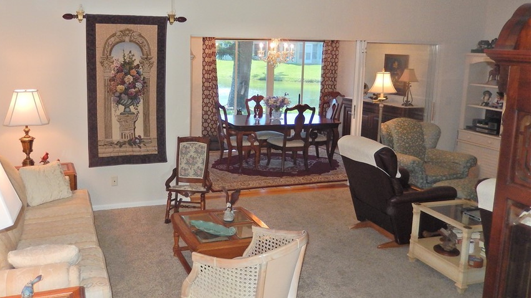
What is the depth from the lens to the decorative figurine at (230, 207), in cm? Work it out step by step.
Opposite edges: (233, 190), (231, 222)
Physical size across the view ≈ 27.3 cm
Apparent size = sqrt((233 - 231)^2 + (222 - 190)^2) = 32 px
Focal length ≈ 460 px
Depth = focal length * physical size / apparent size = 460 * 27.3 / 32 = 392.4 cm
